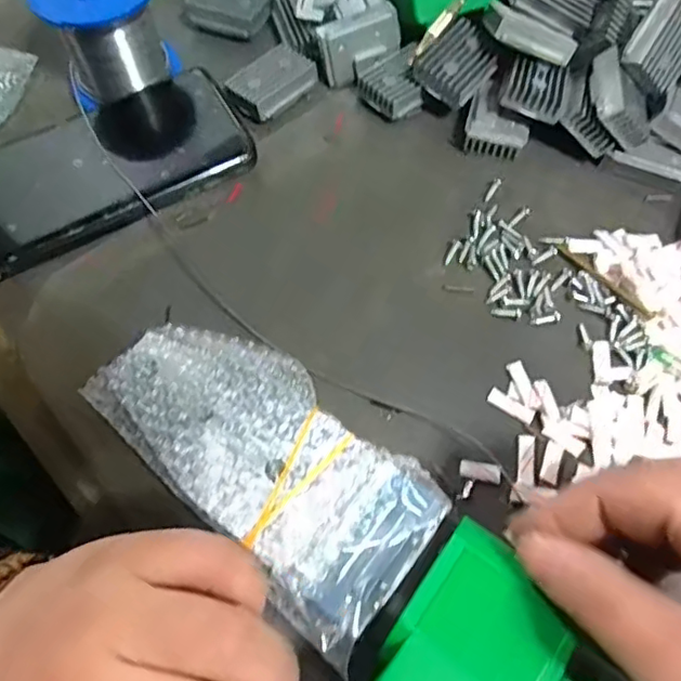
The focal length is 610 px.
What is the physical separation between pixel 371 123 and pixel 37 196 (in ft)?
0.605

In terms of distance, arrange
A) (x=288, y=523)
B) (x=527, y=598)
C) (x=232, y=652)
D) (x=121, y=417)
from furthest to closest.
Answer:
1. (x=121, y=417)
2. (x=288, y=523)
3. (x=527, y=598)
4. (x=232, y=652)

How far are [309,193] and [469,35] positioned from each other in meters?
0.128

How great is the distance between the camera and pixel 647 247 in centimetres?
31.1

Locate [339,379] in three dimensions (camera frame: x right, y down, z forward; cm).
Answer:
(-0.1, 1.8, 28.2)

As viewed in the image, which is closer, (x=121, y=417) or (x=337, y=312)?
(x=121, y=417)

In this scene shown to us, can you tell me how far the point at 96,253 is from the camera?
0.306m

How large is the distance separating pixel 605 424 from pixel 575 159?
153mm

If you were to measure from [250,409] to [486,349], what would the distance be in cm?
11.5

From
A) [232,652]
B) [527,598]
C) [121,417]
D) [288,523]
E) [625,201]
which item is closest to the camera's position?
[232,652]

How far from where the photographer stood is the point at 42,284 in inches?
11.73

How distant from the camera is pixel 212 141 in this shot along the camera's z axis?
0.390 m

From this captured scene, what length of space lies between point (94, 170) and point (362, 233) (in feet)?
0.471

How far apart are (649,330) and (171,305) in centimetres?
22.9

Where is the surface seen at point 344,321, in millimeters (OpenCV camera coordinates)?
(2, -9, 295)

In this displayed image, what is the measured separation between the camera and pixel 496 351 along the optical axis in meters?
0.289

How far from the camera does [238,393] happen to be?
25.8cm

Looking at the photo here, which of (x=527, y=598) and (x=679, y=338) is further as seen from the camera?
(x=679, y=338)

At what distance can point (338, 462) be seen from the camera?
0.792 ft

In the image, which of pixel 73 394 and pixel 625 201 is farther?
pixel 625 201

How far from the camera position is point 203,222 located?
12.56 inches

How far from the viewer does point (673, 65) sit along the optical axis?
1.034ft

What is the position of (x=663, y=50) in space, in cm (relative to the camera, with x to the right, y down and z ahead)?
(16.2, -14.6, 31.0)
